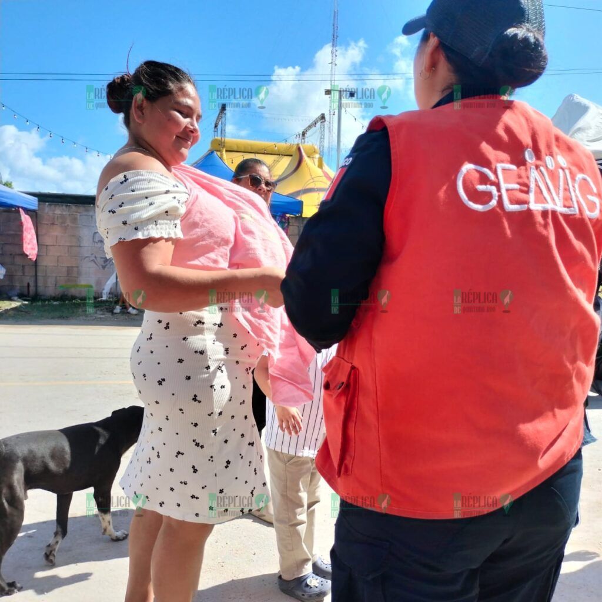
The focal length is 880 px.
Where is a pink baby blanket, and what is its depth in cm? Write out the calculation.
Pixel: (253, 305)
Edge pixels: (217, 177), (301, 403)
Span in pixels = sqrt((301 - 217)**2 + (403 - 177)**2) = 241 px
Physical span ~ 59.2 cm
Depth = focal length * physical span / span in pixels = 880 * 59.2 / 241 = 216.2 cm
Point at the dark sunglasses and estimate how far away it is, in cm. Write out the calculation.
Pixel: (258, 181)
Edge pixels: (236, 176), (275, 187)
Span in pixels = sqrt((275 - 236)**2 + (187 - 176)**2) = 41 px
Physical span ~ 15.4 cm
Depth = focal length * physical span / span in pixels = 880 * 15.4 / 41 = 330.5 cm
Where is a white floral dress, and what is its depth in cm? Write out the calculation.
Pixel: (185, 377)
Edge pixels: (147, 173), (214, 522)
Span in pixels = sqrt((214 - 147)**2 + (522 - 173)**2) = 355 px
Physical span ~ 83.6 cm
Depth = focal length * physical span / span in pixels = 880 * 83.6 / 355 = 207.2 cm
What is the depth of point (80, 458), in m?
2.779
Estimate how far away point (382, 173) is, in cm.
164.3
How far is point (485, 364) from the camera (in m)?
1.643
